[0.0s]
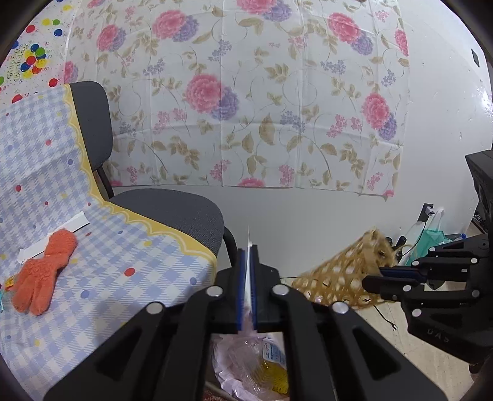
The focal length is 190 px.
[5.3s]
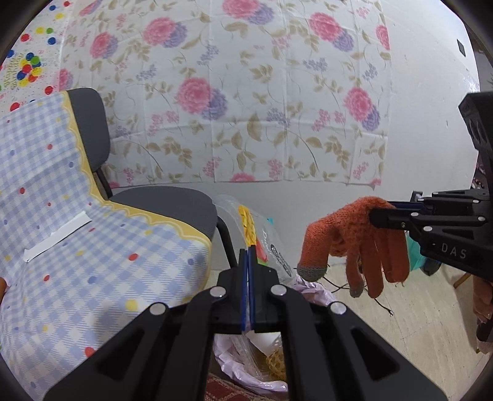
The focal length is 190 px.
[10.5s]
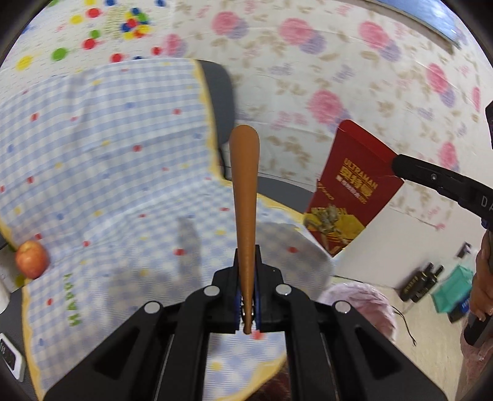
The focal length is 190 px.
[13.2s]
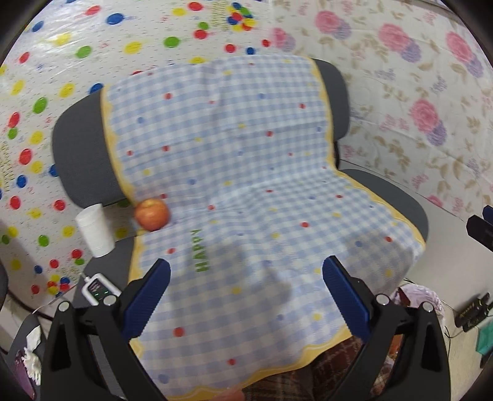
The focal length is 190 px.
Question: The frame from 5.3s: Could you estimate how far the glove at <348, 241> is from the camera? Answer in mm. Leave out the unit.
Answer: 151

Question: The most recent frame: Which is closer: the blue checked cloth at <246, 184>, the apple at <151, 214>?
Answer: apple

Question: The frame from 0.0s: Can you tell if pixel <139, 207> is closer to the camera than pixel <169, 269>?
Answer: Nope

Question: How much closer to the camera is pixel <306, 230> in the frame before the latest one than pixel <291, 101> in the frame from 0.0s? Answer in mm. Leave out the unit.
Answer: 96

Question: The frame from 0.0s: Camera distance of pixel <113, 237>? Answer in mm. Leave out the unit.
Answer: 255

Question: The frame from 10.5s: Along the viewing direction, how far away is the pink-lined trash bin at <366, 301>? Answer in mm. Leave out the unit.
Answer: 426

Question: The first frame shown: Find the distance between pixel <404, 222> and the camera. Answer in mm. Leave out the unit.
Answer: 593

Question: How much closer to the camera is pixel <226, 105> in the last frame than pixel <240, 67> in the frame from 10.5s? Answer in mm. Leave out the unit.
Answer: 132

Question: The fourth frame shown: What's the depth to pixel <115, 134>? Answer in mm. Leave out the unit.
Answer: 315

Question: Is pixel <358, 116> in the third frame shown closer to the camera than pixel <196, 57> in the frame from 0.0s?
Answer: Nope

